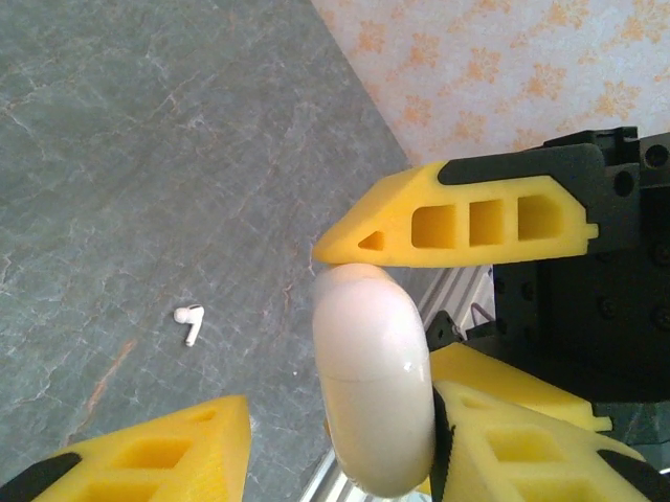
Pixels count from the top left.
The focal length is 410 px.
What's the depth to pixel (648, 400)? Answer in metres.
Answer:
0.10 metres
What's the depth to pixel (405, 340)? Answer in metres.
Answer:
0.08 metres
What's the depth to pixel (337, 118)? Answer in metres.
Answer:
0.59 metres
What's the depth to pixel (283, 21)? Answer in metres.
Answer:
0.58 metres
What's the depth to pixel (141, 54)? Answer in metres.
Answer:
0.39 metres
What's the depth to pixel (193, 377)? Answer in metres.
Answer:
0.32 metres
